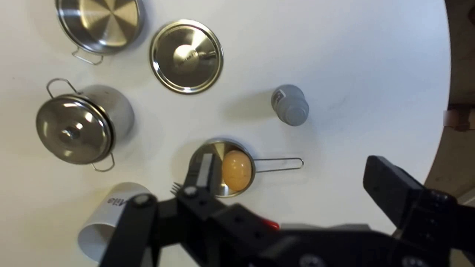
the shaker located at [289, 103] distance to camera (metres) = 0.312
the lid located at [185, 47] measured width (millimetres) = 97
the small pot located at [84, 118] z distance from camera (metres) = 0.324
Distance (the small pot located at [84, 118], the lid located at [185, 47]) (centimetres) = 15.2
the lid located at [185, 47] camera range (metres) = 0.360
